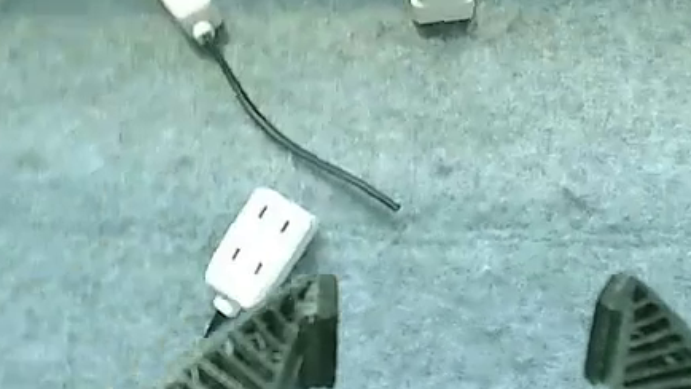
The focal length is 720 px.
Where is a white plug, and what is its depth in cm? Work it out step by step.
Location: (269, 233)
Edges: (219, 309), (290, 203)
Span in the image = sqrt((290 - 219)**2 + (309 - 203)**2) = 128 px
True span ~ 5.8 cm
Depth = focal length * true span / span in the image = 720 * 5.8 / 128 = 32.6 cm
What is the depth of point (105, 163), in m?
0.349
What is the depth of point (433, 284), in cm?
31.9
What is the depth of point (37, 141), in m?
0.355
